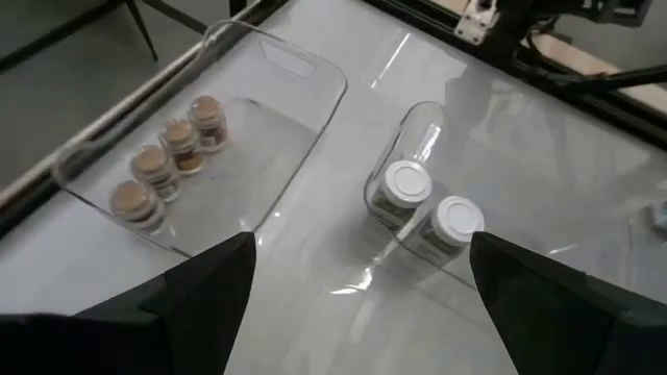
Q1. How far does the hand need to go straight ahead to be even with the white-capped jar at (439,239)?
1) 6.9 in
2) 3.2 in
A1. 1)

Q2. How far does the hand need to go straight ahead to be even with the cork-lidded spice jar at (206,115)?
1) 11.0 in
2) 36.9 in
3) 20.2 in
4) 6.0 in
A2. 1)

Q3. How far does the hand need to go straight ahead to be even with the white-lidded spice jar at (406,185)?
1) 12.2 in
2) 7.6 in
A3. 2)

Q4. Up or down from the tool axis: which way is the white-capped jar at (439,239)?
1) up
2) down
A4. 2)

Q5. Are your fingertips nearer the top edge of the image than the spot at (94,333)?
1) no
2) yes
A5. 2)

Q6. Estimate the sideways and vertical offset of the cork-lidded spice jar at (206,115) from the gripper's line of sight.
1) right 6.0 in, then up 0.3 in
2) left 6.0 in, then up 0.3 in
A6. 2)

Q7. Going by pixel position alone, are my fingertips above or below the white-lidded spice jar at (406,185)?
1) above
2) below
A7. 2)

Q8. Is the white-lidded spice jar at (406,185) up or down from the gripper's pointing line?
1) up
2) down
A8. 2)

